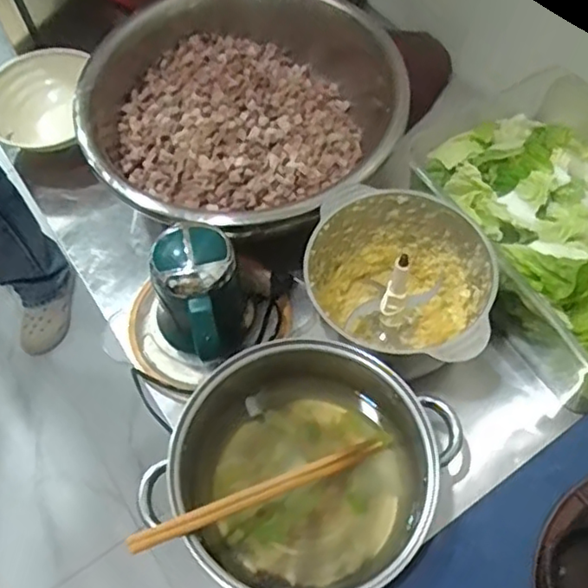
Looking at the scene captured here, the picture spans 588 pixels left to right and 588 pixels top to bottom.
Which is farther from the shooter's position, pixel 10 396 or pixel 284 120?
pixel 10 396

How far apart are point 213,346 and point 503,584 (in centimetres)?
33.7

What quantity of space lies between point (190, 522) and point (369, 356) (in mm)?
214

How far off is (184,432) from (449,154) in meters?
0.427

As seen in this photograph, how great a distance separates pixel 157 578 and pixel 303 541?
844 millimetres

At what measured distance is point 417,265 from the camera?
750mm

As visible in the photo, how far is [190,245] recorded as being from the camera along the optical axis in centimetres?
62.8

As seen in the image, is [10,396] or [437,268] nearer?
[437,268]

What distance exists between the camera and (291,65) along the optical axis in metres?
0.891

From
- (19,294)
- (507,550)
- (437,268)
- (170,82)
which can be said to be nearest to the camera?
(507,550)

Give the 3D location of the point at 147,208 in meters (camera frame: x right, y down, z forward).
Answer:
(-0.180, -0.105, 0.790)

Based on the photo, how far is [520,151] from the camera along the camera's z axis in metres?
0.736

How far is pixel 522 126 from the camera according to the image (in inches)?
30.22

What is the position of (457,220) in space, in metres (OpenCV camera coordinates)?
(0.172, -0.077, 0.672)

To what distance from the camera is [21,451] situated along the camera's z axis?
1612 mm

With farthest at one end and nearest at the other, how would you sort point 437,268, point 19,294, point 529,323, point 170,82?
point 19,294 > point 170,82 > point 437,268 > point 529,323

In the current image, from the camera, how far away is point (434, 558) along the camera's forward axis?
55.2cm

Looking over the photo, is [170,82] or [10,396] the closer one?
[170,82]

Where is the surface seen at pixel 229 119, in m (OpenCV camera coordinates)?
(-0.079, -0.212, 0.781)

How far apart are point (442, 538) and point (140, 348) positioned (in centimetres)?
37.8

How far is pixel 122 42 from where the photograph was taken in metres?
0.794

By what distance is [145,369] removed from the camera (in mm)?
717

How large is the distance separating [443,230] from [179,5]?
18.04 inches
